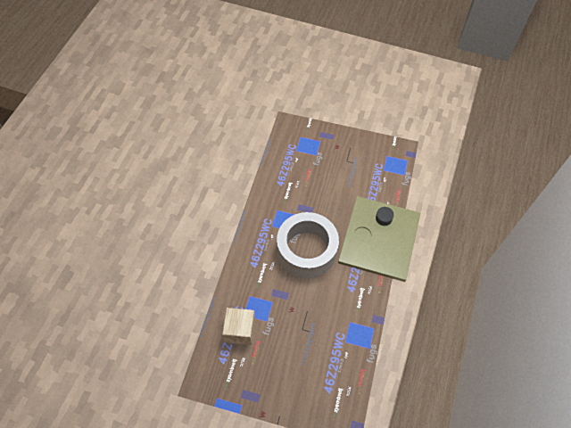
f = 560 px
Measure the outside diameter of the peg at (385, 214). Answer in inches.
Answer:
1.3 inches.
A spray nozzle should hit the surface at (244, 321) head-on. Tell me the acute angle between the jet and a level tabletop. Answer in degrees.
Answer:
90 degrees.
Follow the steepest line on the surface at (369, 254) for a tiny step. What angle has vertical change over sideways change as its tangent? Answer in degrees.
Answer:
0 degrees.
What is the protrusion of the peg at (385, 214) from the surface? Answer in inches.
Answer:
0.7 inches.
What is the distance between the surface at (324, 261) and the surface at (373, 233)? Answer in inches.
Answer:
5.0 inches.
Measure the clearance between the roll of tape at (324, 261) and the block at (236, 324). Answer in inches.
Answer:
4.1 inches.
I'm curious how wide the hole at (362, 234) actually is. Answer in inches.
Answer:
1.3 inches.
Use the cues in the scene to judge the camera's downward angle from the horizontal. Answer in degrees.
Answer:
61 degrees.
